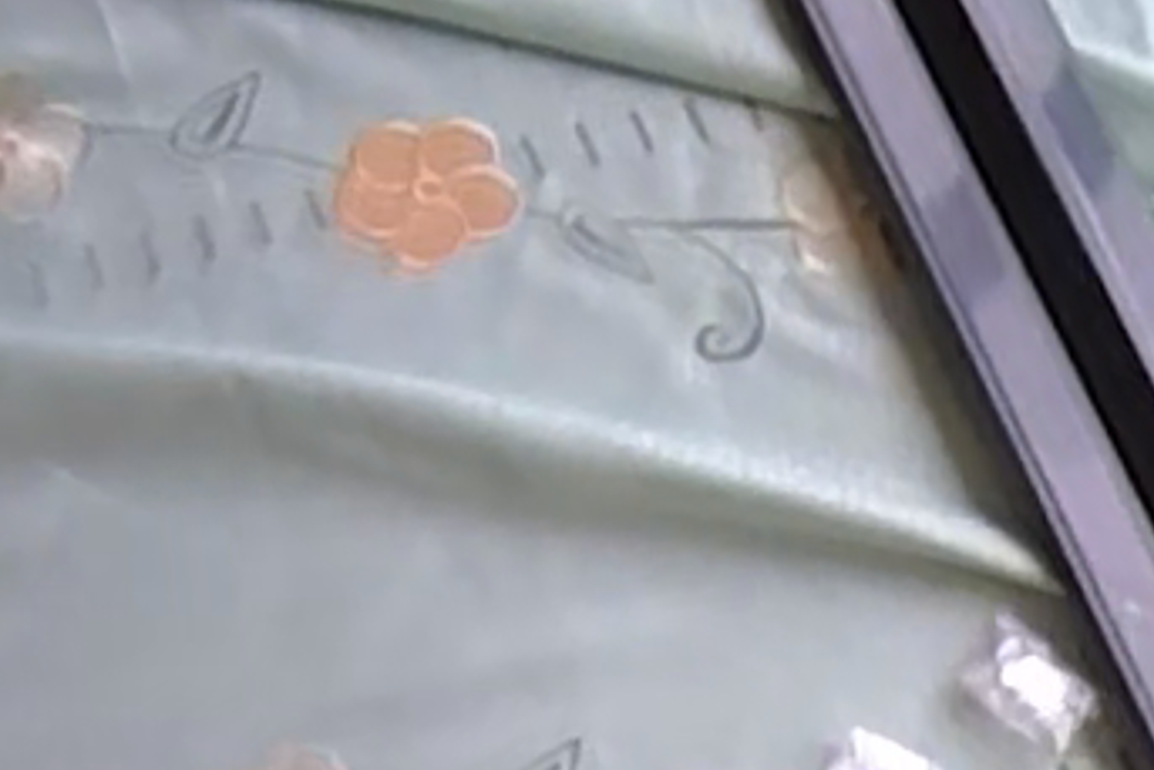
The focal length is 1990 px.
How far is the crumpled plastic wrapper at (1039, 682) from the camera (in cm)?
64.5
